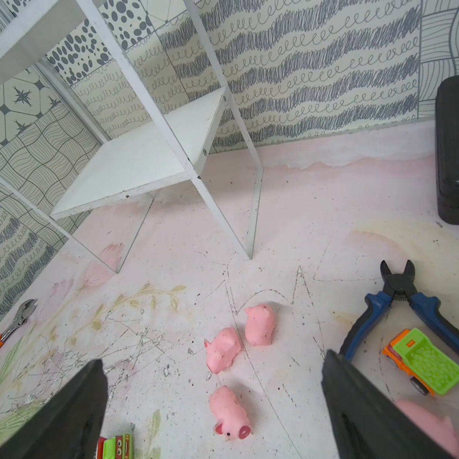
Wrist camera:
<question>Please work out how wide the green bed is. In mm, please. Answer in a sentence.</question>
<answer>I'd estimate 25 mm.</answer>
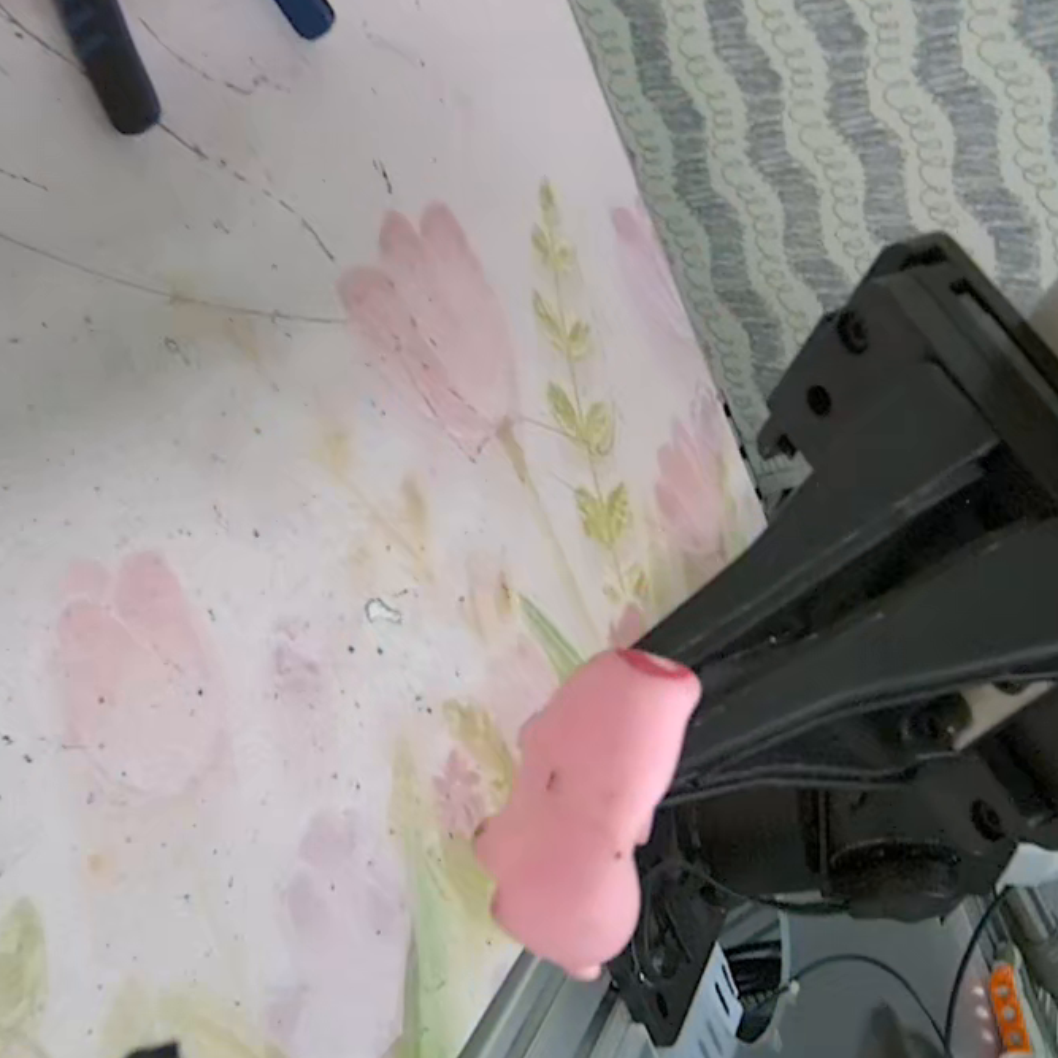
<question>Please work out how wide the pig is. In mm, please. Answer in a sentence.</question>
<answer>I'd estimate 22 mm.</answer>
